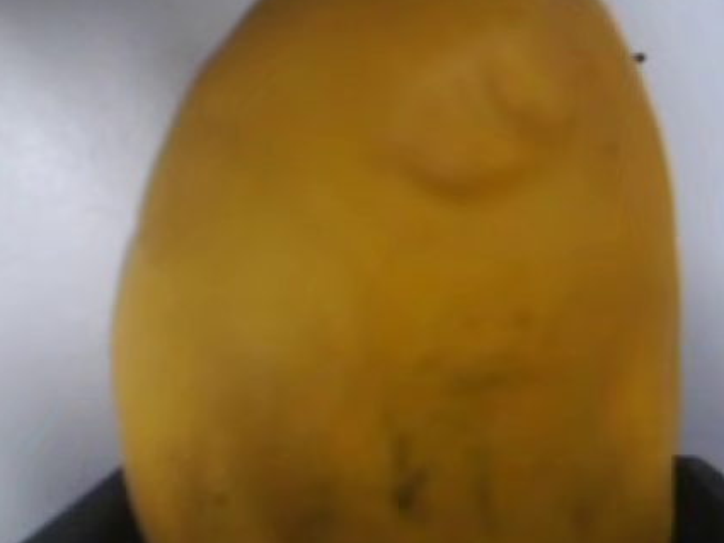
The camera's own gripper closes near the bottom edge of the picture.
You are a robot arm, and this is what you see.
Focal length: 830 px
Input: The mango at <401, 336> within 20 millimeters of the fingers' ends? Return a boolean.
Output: False
